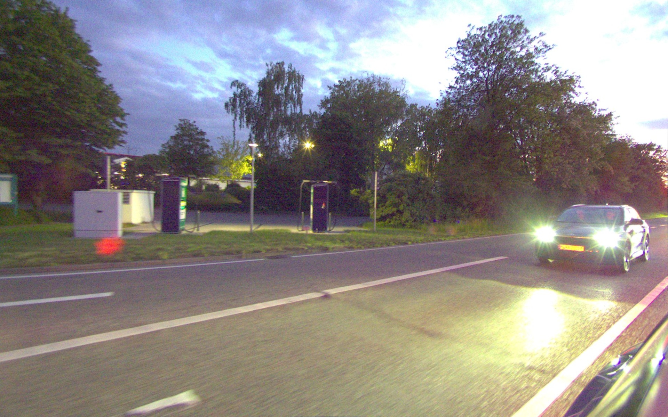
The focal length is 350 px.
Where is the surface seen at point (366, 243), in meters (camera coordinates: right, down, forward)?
(1.41, 1.40, 13.07)

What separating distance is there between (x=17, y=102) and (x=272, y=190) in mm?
18586

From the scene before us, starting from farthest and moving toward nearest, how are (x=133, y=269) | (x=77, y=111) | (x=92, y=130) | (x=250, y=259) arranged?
(x=92, y=130)
(x=77, y=111)
(x=250, y=259)
(x=133, y=269)

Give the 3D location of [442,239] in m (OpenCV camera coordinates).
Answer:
(4.98, 1.48, 15.20)

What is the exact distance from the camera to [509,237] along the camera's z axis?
1683cm

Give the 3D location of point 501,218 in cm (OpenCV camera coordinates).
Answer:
(1306, 103, 2619)

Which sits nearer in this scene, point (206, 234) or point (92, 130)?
point (206, 234)

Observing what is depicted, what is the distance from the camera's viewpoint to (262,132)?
32598 millimetres

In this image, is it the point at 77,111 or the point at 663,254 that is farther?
the point at 77,111

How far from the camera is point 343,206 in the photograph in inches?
1438

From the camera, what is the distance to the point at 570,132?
3208 centimetres

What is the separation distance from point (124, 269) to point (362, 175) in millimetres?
35013

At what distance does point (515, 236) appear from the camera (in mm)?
17504

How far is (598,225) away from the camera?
8.53m

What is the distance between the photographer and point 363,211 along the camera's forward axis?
3553 cm

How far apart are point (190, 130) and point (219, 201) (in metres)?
16.5

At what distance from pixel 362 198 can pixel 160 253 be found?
31358 millimetres

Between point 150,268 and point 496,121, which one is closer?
point 150,268

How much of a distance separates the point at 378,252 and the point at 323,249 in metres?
1.77

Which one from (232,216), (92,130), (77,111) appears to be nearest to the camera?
(77,111)

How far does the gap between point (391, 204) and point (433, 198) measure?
3.60 meters

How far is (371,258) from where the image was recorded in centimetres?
979

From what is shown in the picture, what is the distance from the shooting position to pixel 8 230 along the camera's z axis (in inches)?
531
